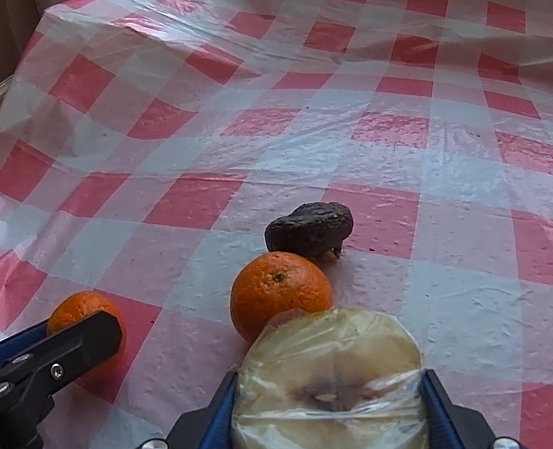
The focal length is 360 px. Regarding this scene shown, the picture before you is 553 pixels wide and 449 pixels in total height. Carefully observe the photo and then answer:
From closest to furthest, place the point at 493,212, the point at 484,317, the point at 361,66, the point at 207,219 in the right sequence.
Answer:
the point at 484,317 < the point at 493,212 < the point at 207,219 < the point at 361,66

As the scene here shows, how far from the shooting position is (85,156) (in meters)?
0.327

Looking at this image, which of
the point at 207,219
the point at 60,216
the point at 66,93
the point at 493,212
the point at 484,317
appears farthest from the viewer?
the point at 66,93

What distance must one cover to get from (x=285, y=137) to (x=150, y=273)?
0.151m

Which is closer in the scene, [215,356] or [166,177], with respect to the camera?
[215,356]

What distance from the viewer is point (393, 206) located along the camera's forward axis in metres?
0.200

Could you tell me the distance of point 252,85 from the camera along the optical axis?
1.301ft

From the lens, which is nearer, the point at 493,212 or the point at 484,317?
the point at 484,317

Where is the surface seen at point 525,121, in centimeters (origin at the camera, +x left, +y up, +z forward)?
(-22.5, 11.0, 27.0)

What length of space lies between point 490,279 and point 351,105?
0.217 m

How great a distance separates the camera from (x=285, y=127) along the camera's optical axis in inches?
11.71

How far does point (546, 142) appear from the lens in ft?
0.788

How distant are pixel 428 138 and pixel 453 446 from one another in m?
0.236

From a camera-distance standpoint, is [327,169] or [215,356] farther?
[327,169]

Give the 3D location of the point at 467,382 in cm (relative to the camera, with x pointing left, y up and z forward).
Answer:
(-7.4, -6.0, 11.6)

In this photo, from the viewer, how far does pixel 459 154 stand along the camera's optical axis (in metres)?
0.234

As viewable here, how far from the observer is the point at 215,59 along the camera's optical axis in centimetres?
39.9

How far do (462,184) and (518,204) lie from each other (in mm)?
38

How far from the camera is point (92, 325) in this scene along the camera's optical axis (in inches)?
4.88

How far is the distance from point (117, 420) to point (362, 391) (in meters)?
0.111

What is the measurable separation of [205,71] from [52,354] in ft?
1.197

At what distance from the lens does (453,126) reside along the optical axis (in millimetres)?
266

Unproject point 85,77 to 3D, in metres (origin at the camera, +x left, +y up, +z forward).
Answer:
(0.213, 0.169, 0.334)
